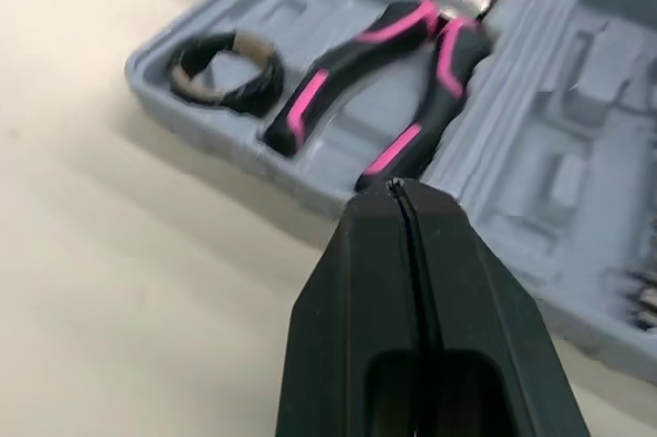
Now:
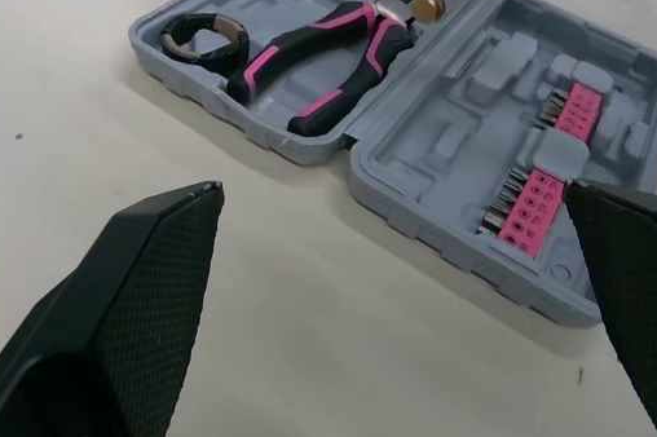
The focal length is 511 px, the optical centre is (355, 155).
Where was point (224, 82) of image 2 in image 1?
[260, 128]
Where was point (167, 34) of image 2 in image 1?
[176, 66]
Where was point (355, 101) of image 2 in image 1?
[437, 139]
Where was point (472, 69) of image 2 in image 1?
[567, 75]
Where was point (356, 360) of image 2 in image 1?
out of view
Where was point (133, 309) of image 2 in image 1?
on the gripper
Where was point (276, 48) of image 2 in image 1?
[324, 74]
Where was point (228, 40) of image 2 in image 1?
[256, 68]
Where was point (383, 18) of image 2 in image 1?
[447, 19]
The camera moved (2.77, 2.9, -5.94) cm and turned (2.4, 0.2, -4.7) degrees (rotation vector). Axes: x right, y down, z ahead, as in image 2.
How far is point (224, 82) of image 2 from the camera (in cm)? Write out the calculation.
In image 1: (260, 128)
Lens distortion: small
With the camera's turn undone = (260, 128) rotated by (-2.4, -0.2, 4.7) degrees = (260, 142)
Shift in y = 142 - 82 = 60 px
Pixels from centre = 142 - 155 = -13 px
Depth = (focal length * move down - pixels from centre * move ahead) / shift = (511 * 2.9 - (-13) * (-5.94)) / 60 = (1481.9 - 77.22) / 60 = 1404.68 / 60 = 23.4 cm
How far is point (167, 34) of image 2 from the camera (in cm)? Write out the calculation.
In image 1: (176, 66)
Lens distortion: small
With the camera's turn undone = (176, 66) rotated by (-2.4, -0.2, 4.7) degrees = (182, 73)
Shift in y = 73 - 34 = 39 px
Pixels from centre = 73 - 155 = -82 px
Depth = (focal length * move down - pixels from centre * move ahead) / shift = (511 * 2.9 - (-82) * (-5.94)) / 39 = (1481.9 - 487.08) / 39 = 994.82 / 39 = 25.5 cm
